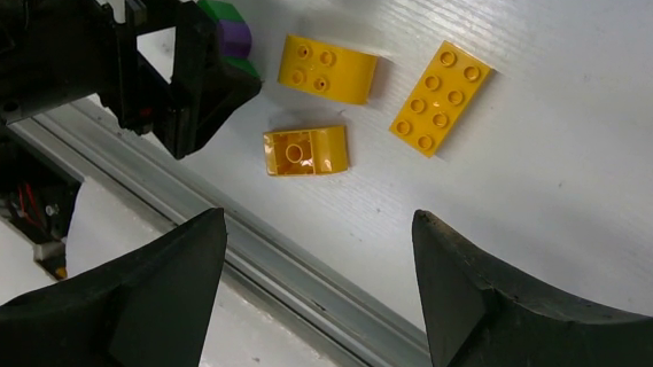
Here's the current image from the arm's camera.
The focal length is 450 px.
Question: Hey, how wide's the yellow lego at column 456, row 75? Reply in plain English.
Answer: Around 0.031 m, I'd say.

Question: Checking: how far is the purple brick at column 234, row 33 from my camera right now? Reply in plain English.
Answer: I'd say 0.319 m.

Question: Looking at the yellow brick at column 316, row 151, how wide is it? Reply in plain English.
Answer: Just about 0.031 m.

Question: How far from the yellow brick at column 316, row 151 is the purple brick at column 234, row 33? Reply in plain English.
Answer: About 0.104 m apart.

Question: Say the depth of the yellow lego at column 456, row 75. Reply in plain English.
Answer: Roughly 0.259 m.

